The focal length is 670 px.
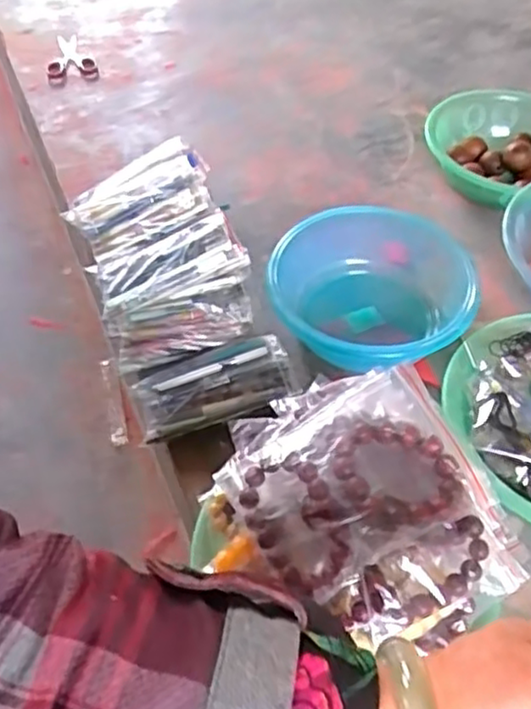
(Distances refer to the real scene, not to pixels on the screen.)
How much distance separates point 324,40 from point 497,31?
0.316 meters

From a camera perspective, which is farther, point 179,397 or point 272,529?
point 179,397

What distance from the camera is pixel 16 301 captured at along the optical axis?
42.91 inches

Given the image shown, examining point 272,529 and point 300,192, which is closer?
point 272,529

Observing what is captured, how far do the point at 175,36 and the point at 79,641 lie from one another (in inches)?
47.07

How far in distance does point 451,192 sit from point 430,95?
30.1cm

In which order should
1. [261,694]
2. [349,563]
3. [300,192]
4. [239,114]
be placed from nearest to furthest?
[261,694]
[349,563]
[300,192]
[239,114]

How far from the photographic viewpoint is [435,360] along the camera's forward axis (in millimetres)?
755

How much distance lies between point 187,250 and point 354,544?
0.379 m

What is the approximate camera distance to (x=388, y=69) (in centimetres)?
110.0

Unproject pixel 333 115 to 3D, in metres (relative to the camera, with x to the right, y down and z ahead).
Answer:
(0.108, -0.379, 1.044)

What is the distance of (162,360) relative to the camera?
29.35 inches

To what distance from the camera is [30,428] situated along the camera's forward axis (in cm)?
95.4

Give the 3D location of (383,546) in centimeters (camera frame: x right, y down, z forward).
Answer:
(7.6, 12.3, 44.8)

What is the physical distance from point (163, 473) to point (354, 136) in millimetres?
568

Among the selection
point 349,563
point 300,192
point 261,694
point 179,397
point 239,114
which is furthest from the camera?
point 239,114

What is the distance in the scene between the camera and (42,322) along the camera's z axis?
105.3 centimetres

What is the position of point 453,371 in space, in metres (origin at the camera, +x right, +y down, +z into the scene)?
(0.182, 0.016, 0.659)

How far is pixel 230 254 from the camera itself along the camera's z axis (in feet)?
2.352

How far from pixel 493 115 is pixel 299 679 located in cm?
91.2

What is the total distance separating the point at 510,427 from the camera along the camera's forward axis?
2.043ft

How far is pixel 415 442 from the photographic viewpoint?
488 mm

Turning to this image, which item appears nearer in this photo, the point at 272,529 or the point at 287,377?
the point at 272,529
